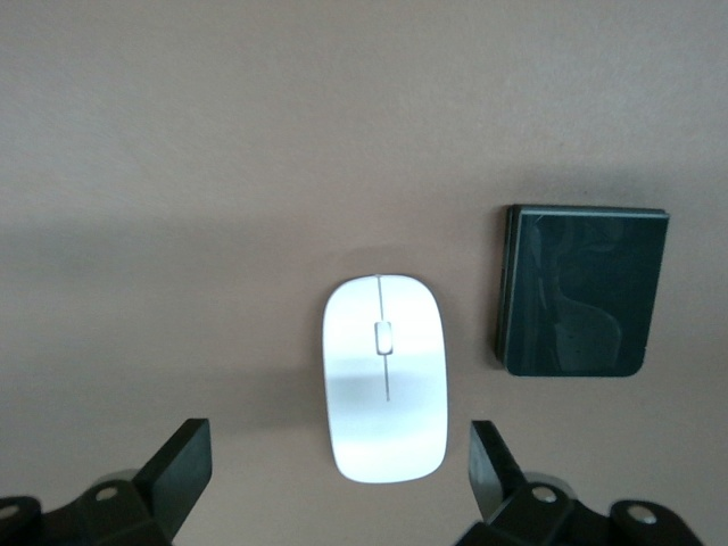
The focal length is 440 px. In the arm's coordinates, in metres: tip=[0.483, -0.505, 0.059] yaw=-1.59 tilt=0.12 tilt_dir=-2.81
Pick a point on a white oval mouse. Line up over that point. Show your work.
White oval mouse: at (382, 380)
Going straight down, the gripper lands at: (341, 394)
Gap right in the picture: about 0.019 m
Gap up in the picture: about 0.007 m
Picture right, in the arm's axes = (cos(yaw), sin(yaw)) = (cos(-1.59), sin(-1.59)) = (-0.019, -1.000)
Picture up, in the arm's axes = (-sin(yaw), cos(yaw)) = (1.000, -0.019)
Move = gap right * picture right + gap up * picture up = 0.019 * (-0.019, -1.000) + 0.007 * (1.000, -0.019) = (0.007, -0.019) m
New position = tip + move = (0.483, -0.505) + (0.007, -0.019) = (0.490, -0.524) m
Distance to move = sqrt(0.007^2 + (-0.019)^2) = 0.02025 m
Lined up before the move (within 0.02 m)? 0.02025 >= 0.02, so no
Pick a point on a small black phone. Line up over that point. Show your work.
Small black phone: at (580, 290)
Going straight down, the gripper lands at: (341, 394)
Gap right in the picture: about 0.113 m
Gap up in the picture: about 0.045 m
Picture right, in the arm's axes = (cos(yaw), sin(yaw)) = (cos(-1.59), sin(-1.59)) = (-0.019, -1.000)
Picture up, in the arm's axes = (-sin(yaw), cos(yaw)) = (1.000, -0.019)
Move = gap right * picture right + gap up * picture up = 0.113 * (-0.019, -1.000) + 0.045 * (1.000, -0.019) = (0.043, -0.114) m
New position = tip + move = (0.483, -0.505) + (0.043, -0.114) = (0.526, -0.619) m
Distance to move = sqrt(0.043^2 + (-0.114)^2) = 0.122 m
Lined up before the move (within 0.02 m)? 0.122 >= 0.02, so no
